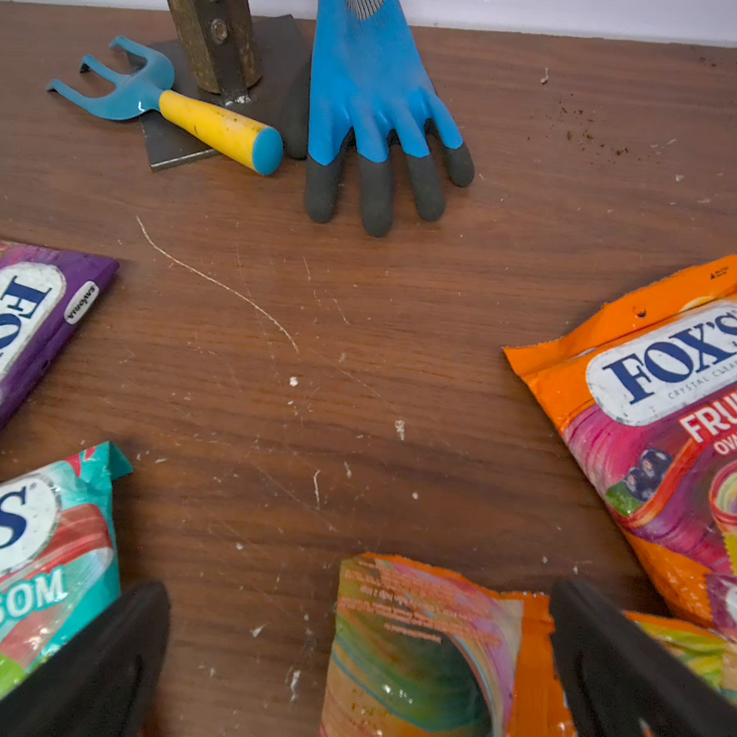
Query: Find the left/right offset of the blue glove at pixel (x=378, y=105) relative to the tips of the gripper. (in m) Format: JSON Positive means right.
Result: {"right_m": 0.022}
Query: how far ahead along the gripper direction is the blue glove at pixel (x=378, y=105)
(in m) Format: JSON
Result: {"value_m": 0.256}
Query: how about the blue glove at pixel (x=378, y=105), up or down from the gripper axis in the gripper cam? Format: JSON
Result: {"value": "up"}
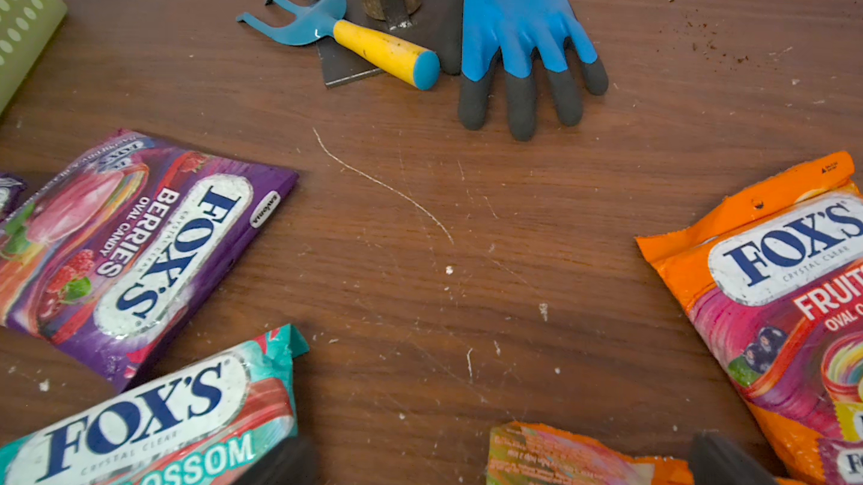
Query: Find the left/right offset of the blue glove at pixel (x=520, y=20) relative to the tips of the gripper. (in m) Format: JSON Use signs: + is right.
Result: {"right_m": 0.025}
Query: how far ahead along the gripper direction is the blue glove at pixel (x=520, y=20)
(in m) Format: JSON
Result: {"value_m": 0.285}
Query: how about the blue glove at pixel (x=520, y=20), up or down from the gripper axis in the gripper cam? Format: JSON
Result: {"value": "up"}
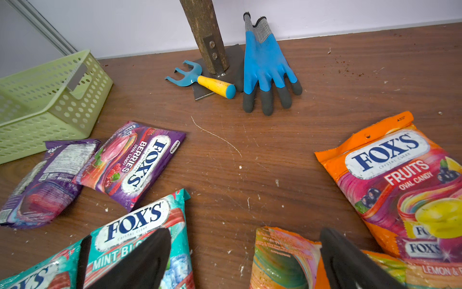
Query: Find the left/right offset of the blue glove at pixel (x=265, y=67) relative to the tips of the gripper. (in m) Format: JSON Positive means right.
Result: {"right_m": 0.052}
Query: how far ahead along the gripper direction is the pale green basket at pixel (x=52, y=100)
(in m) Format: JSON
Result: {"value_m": 0.251}
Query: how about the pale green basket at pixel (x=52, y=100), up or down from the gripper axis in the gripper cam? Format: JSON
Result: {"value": "up"}
